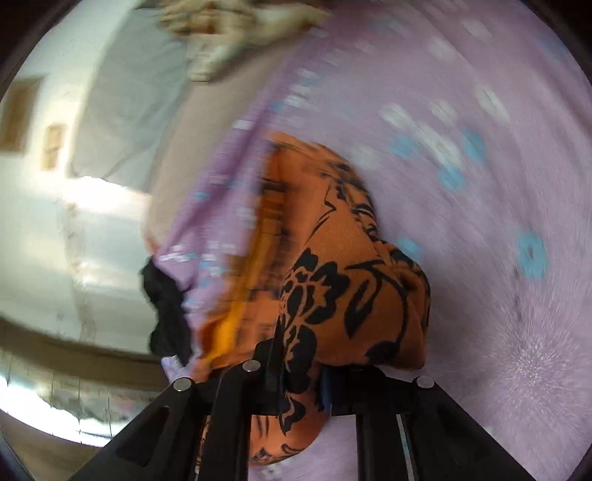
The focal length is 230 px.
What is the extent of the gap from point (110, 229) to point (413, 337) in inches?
39.73

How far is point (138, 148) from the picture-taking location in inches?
18.08

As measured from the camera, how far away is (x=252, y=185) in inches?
15.10

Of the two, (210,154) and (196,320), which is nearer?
(210,154)

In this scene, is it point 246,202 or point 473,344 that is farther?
point 246,202

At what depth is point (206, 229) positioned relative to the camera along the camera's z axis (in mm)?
496

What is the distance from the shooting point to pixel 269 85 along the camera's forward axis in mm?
342

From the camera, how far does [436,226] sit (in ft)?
0.430

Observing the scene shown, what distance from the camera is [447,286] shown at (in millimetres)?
117

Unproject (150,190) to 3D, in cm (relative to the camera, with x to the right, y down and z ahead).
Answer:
(-44.1, -20.9, 54.8)

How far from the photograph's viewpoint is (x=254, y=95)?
35.3 centimetres

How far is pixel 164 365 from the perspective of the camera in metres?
0.818

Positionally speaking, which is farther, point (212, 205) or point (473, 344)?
point (212, 205)

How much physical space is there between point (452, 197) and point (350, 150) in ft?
0.405

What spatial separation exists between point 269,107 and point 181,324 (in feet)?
1.878

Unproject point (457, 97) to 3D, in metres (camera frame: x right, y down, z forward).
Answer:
(0.125, -0.129, 0.112)

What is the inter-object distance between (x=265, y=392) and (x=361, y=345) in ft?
0.126
